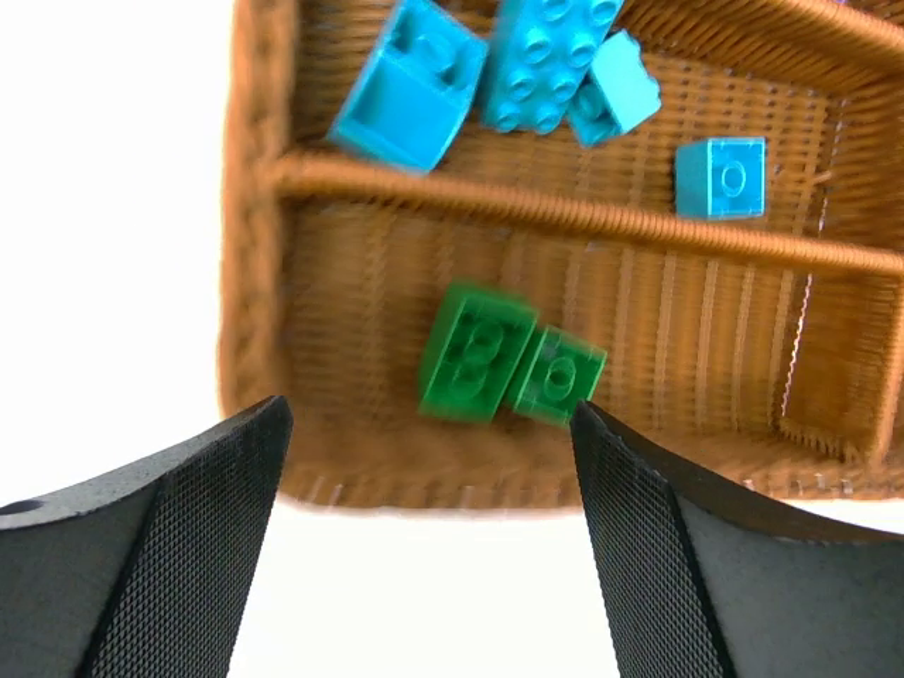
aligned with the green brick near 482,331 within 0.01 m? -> No.
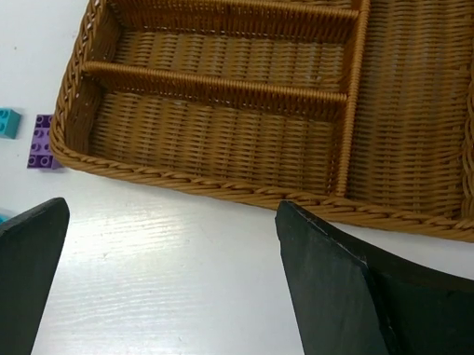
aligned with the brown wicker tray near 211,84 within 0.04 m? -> No.
